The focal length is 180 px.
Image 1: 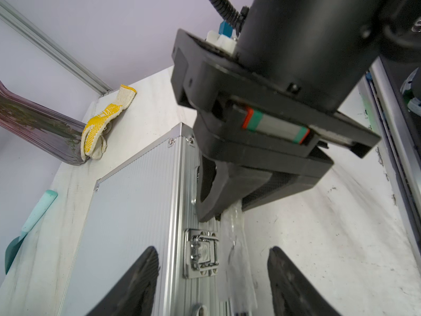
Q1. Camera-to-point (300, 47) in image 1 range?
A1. 2.5 in

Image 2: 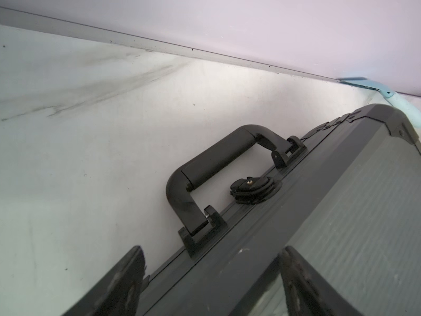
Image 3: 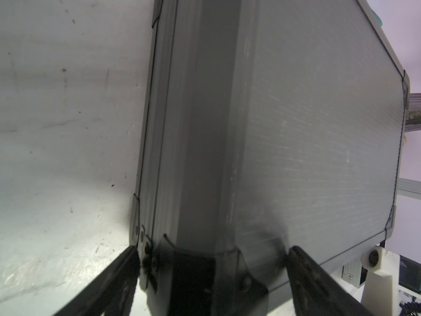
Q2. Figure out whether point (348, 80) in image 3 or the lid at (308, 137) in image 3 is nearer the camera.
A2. The lid at (308, 137) in image 3

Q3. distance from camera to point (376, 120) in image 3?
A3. 6.4 in

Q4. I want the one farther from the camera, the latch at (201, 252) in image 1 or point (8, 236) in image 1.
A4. Point (8, 236) in image 1

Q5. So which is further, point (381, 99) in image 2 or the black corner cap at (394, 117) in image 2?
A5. Point (381, 99) in image 2

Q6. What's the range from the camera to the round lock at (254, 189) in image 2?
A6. 5.7 in

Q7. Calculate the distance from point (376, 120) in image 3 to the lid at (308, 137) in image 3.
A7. 4.8 in

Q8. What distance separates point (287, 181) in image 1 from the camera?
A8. 3.7 in

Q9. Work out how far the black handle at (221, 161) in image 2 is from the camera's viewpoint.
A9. 6.8 in

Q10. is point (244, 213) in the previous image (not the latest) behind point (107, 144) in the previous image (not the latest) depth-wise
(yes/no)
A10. No

